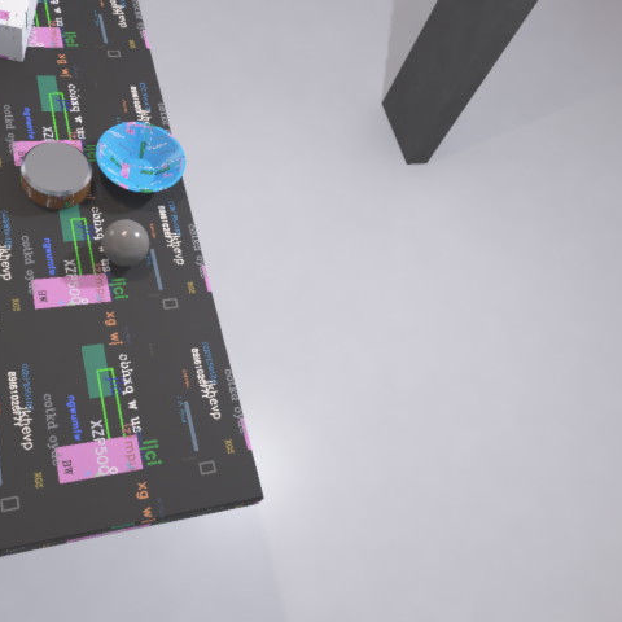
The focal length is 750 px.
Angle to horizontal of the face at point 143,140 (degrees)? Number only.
45
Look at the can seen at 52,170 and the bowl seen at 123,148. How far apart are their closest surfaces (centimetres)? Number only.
1
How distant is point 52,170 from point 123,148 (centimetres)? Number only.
11
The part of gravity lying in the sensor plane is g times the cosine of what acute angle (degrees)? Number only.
56
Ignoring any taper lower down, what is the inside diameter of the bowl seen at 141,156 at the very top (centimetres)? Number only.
11
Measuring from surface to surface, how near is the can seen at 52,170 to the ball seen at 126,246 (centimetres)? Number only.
6
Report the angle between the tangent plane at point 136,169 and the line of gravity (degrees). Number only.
90
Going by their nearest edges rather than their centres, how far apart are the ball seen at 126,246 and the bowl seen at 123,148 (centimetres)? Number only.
5
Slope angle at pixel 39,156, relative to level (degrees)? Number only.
0
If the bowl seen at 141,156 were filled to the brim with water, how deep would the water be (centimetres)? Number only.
3
